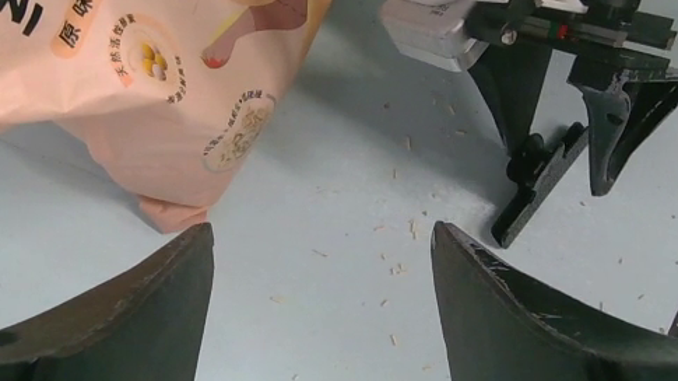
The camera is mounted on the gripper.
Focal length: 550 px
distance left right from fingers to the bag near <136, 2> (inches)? 2.9 in to the left
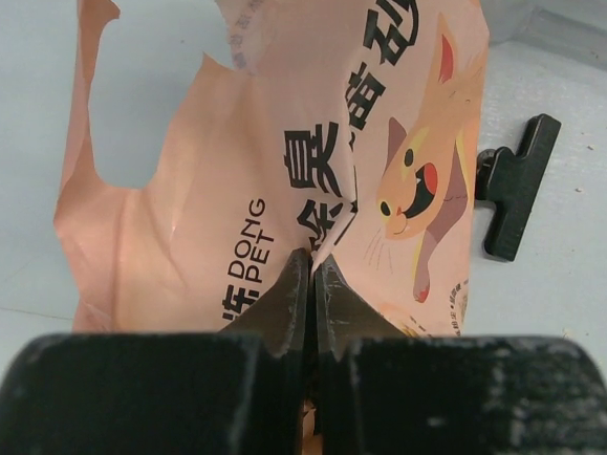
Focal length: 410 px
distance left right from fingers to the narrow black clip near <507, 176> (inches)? 5.1 in to the right
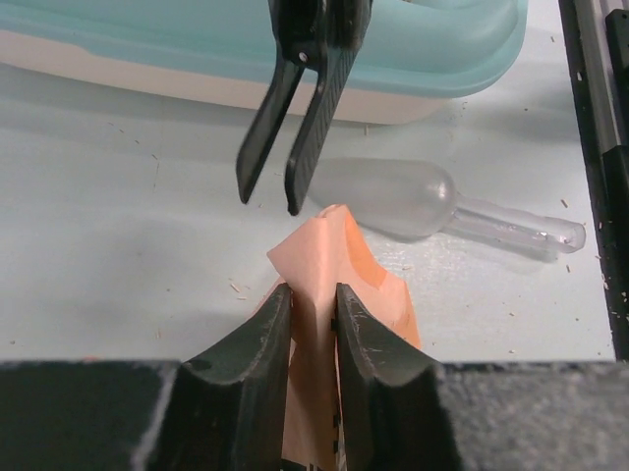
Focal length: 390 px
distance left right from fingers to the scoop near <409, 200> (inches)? 3.0 in to the right
